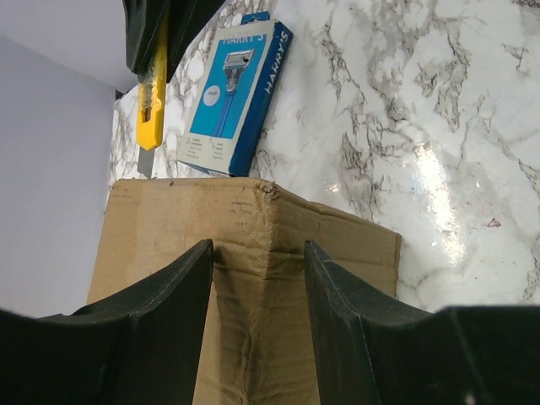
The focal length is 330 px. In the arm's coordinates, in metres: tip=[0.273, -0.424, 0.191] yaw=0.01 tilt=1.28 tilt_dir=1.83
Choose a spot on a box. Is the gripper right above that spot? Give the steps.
Box: pixel (218, 143)
Spot straight below the gripper: (258, 248)
Gap right in the image ≈ -0.184 m
Gap up in the image ≈ 0.172 m
Image right, in the arm's axes = (cos(yaw), sin(yaw)) = (cos(0.01), sin(0.01)) = (1.000, 0.010)
Image up, in the arm's axes = (-sin(yaw), cos(yaw)) = (-0.010, 1.000)
Move = gap right * image right + gap up * image up = -0.184 * (1.000, 0.010) + 0.172 * (-0.010, 1.000) = (-0.186, 0.170) m
New position = tip + move = (0.273, -0.424) + (-0.186, 0.170) = (0.087, -0.254) m
Length of the move = sqrt((-0.186)^2 + 0.170^2) = 0.252 m
Lined up (within 0.02 m)? 0.252 >= 0.02, so no
